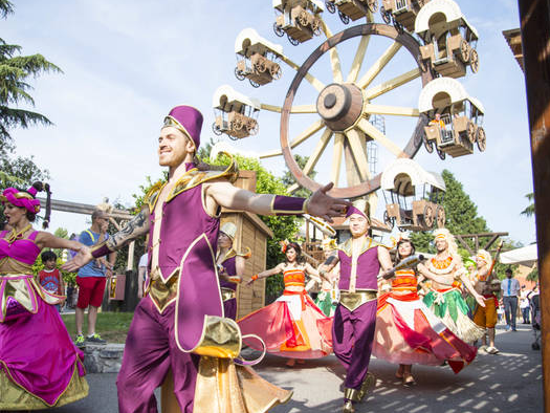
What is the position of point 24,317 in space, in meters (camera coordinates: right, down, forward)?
(-1.90, 0.84, 3.68)

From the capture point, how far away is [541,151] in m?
2.33

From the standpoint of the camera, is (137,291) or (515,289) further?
(137,291)

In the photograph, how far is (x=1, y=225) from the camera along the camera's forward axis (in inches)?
666

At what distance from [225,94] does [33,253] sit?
17.4 metres

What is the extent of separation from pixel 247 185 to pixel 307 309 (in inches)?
161

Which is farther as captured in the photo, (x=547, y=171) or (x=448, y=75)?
(x=448, y=75)

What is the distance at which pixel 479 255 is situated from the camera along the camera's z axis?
9.47m

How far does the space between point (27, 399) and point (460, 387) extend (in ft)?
15.3

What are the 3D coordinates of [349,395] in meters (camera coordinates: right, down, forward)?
(0.68, 1.73, 4.45)

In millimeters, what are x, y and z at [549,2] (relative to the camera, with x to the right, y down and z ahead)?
(1340, -995, 2417)

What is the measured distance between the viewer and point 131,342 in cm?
248

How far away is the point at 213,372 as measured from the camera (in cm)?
238

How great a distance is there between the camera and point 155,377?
248 centimetres

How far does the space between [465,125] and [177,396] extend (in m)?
13.6

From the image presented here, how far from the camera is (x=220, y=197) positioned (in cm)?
255

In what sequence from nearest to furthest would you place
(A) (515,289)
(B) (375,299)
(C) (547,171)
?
(C) (547,171)
(B) (375,299)
(A) (515,289)

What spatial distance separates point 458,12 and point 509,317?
9.93 meters

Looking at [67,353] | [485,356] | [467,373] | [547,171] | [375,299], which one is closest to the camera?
[547,171]

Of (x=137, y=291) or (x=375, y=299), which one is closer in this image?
(x=375, y=299)

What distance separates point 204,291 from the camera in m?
2.40

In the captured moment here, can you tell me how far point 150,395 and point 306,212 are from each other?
48.2 inches

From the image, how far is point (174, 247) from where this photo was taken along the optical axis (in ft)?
8.11
